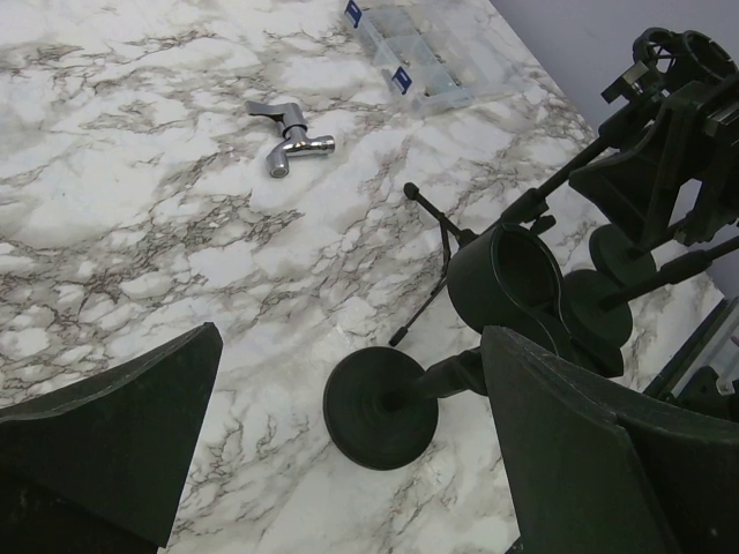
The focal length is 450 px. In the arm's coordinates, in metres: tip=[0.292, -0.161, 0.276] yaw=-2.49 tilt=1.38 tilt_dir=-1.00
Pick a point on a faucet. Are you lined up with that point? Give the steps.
Faucet: at (289, 118)
Spot straight below the gripper: (250, 448)
Gap right in the image ≈ -0.005 m, ignoring height (the point only appears right of the landing spot because of the viewpoint)
Gap up in the image ≈ 0.330 m
Image right, in the arm's axes = (cos(yaw), sin(yaw)) = (cos(-2.49), sin(-2.49)) = (-0.795, -0.606)
Image up, in the arm's axes = (-sin(yaw), cos(yaw)) = (0.606, -0.795)
Move = gap right × image right + gap up × image up = -0.005 × (-0.795, -0.606) + 0.330 × (0.606, -0.795) = (0.204, -0.259) m
Target = tip + move = (0.292, -0.161) + (0.204, -0.259) = (0.496, -0.420) m
Distance to move = √(0.204² + (-0.259)²) = 0.330 m
Lined up (within 0.02 m)? 0.330 ≥ 0.02, so no
